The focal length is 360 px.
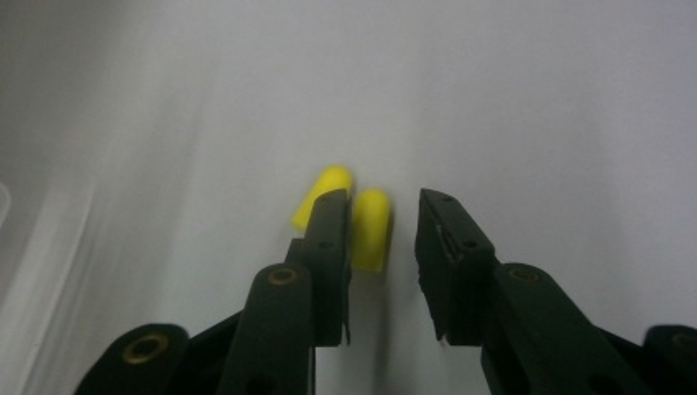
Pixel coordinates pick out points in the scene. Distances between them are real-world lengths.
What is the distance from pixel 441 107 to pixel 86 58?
0.473 ft

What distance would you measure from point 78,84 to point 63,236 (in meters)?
0.062

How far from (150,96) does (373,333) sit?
12.1 cm

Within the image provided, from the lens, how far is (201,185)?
128 mm

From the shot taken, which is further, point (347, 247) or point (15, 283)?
point (15, 283)

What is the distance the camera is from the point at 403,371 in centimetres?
10.8

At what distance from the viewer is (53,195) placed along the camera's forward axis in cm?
13.0

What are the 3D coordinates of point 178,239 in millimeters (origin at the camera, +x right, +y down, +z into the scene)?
(-59, 14, 123)

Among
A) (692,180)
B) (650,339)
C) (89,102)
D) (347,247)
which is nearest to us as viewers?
(650,339)

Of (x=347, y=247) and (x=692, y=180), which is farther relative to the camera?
(x=692, y=180)

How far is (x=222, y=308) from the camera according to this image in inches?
4.58

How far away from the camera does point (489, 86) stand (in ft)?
0.428

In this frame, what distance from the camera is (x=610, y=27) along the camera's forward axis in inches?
5.25

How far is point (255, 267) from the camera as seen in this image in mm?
119

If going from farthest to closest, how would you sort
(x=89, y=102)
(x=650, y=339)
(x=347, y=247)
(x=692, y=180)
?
(x=89, y=102) > (x=692, y=180) > (x=347, y=247) > (x=650, y=339)

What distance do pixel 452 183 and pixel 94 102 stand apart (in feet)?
0.462

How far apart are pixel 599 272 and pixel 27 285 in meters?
0.190

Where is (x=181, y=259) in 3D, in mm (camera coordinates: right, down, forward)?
(-57, 21, 121)

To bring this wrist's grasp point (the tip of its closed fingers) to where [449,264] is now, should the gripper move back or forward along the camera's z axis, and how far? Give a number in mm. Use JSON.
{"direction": "back", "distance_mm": 42}

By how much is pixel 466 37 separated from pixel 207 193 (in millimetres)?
113

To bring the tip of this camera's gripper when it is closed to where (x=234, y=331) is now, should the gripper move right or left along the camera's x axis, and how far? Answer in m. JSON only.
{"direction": "left", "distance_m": 0.030}

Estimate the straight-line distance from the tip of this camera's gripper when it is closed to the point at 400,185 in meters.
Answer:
0.017

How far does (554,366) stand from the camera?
0.048 meters

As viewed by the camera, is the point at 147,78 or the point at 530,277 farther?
the point at 147,78

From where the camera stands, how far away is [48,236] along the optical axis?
0.126m

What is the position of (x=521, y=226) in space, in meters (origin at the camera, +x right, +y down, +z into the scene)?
(0.057, 0.009, 0.117)

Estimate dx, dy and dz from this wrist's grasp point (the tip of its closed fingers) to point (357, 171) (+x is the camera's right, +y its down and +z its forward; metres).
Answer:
(-0.007, -0.016, 0.012)
